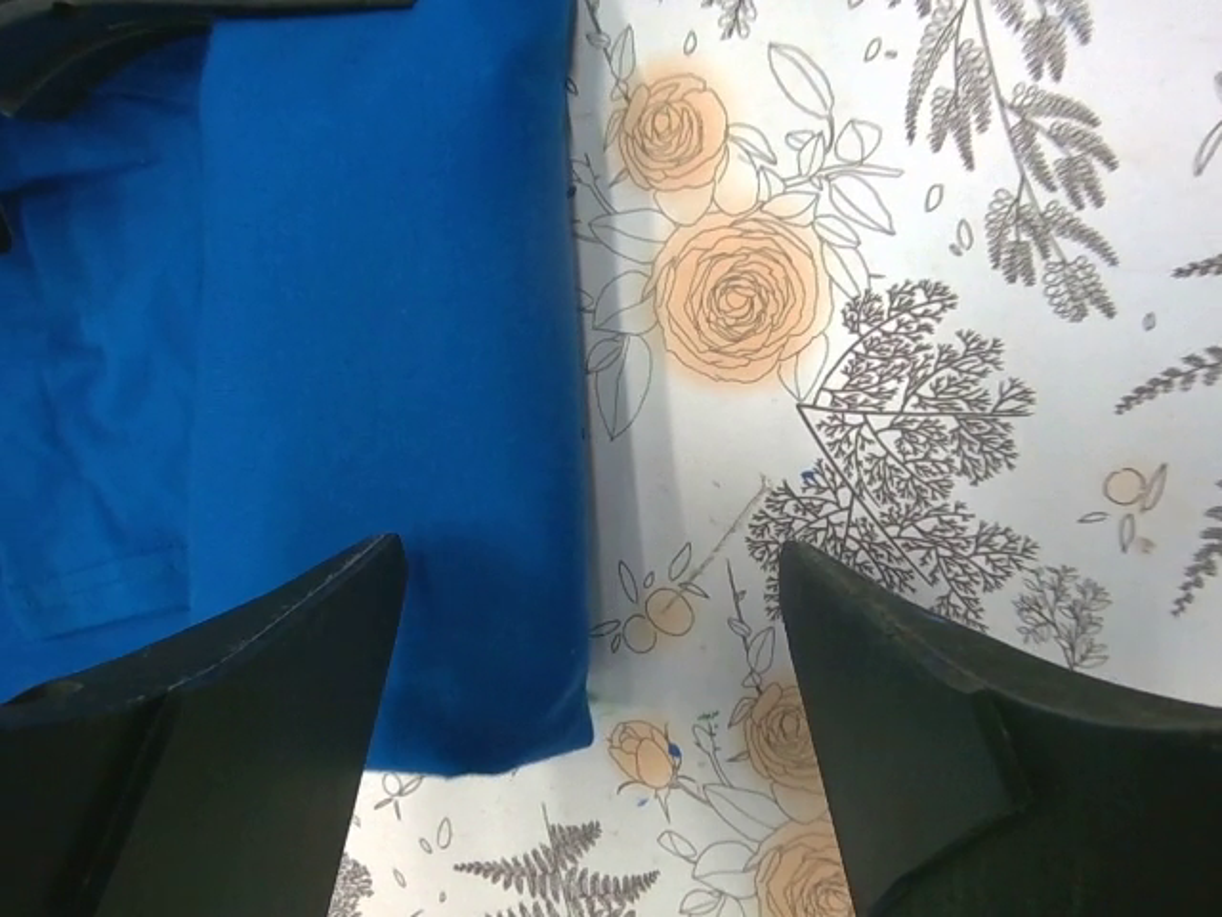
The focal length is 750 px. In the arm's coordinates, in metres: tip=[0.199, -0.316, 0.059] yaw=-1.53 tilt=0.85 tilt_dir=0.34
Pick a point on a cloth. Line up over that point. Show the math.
Cloth: pixel (367, 362)
Where the gripper would land: (641, 526)
Error right in the picture: about -0.050 m
Error up in the picture: about 0.038 m
Picture right, in the arm's axes = (cos(yaw), sin(yaw)) = (cos(-1.53), sin(-1.53)) = (0.041, -0.999)
Picture up, in the arm's axes = (-sin(yaw), cos(yaw)) = (0.999, 0.041)
Move = error right * picture right + error up * picture up = -0.050 * (0.041, -0.999) + 0.038 * (0.999, 0.041) = (0.036, 0.052) m
New position = tip + move = (0.199, -0.316) + (0.036, 0.052) = (0.235, -0.264) m
Length of the move = sqrt(0.036^2 + 0.052^2) = 0.063 m
Lined up already (within 0.02 m)? 0.063 >= 0.02, so no
